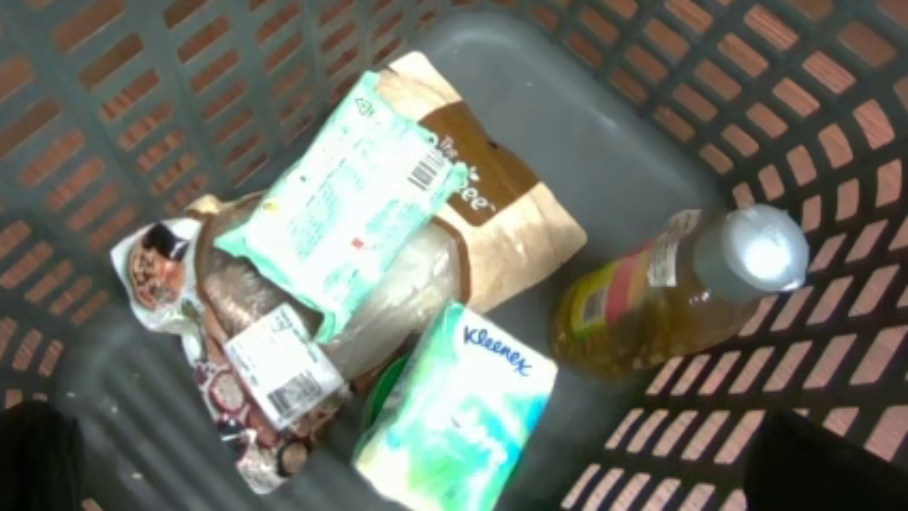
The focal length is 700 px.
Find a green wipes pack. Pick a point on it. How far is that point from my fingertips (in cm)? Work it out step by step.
Where the fingertips would meet: at (394, 442), depth ~ 9.5 cm
Green wipes pack: at (372, 180), depth ~ 35.2 cm
Forward = object depth - fingertip depth = 35.2 - 9.5 = 25.7 cm
Right of the fingertips ~ -1.4 cm
Down from the fingertips ~ -4.2 cm
Straight-line distance = sqrt(forward**2 + right**2 + down**2) = sqrt(25.7**2 + (-1.4)**2 + (-4.2)**2) = 26.1 cm
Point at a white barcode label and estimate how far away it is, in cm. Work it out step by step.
Position in the image: (283, 366)
Opposite edges: (252, 324), (311, 408)
Size in the image = sqrt((311 - 252)**2 + (408 - 324)**2) = 103 px
True size ~ 4.9 cm
Depth = focal length * true size / size in the image = 700 * 4.9 / 103 = 33.3 cm
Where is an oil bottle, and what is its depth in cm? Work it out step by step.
Position in the image: (648, 311)
Opposite edges: (644, 243), (713, 344)
Size in the image = sqrt((713 - 644)**2 + (344 - 243)**2) = 122 px
True size ~ 4.6 cm
Depth = focal length * true size / size in the image = 700 * 4.6 / 122 = 26.4 cm
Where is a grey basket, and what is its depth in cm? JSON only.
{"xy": [738, 3], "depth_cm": 33.4}
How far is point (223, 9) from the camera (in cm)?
26.5
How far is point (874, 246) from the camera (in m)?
0.288
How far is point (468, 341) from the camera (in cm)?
26.6
